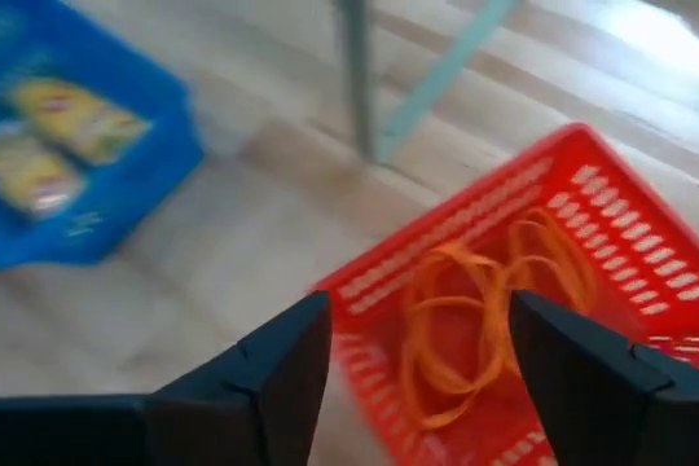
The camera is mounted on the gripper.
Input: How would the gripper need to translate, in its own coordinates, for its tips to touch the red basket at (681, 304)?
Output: 123 millimeters right, then 43 millimeters down, then 71 millimeters forward
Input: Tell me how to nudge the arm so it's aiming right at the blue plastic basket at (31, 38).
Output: 230 millimeters left, then 77 millimeters up
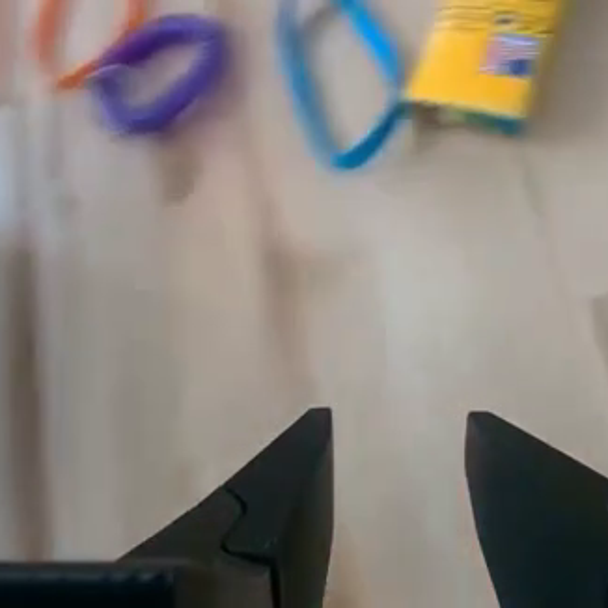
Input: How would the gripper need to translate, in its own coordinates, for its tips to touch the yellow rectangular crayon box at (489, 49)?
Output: 33 millimeters right, then 75 millimeters up, then 99 millimeters forward
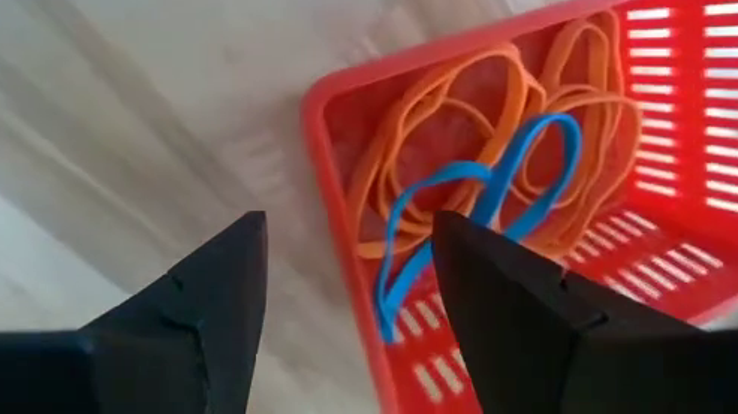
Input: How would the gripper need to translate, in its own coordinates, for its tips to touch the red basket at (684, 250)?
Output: 129 millimeters right, then 46 millimeters down, then 60 millimeters forward
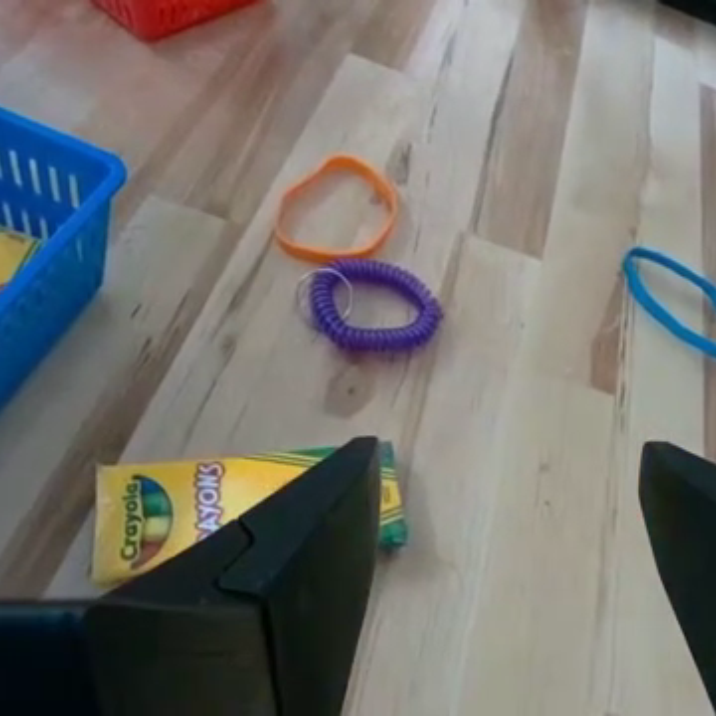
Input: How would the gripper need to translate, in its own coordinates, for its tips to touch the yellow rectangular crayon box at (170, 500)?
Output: 97 millimeters left, then 52 millimeters down, then 75 millimeters forward
